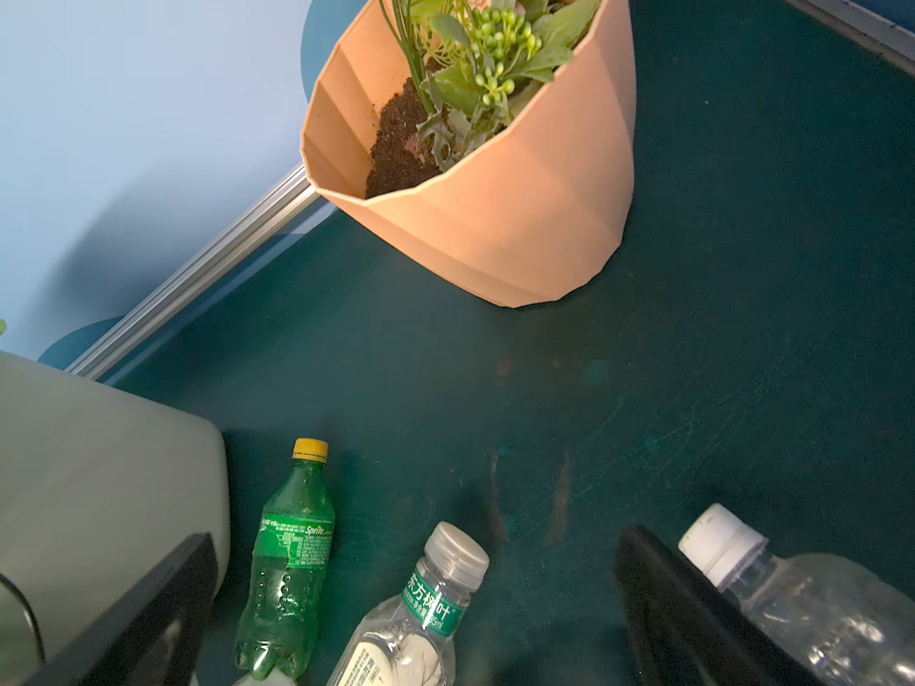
If the yellow cap near <309, 447> and the white cap near <718, 541> swapped places, which way would the yellow cap near <309, 447> have to move across the image, right or left?
Answer: right
If you guide a person sharing the camera's view toward the white cap near <718, 541> by clock directions, with 12 straight ahead, is it closer to 9 o'clock or 3 o'clock?
Answer: 3 o'clock
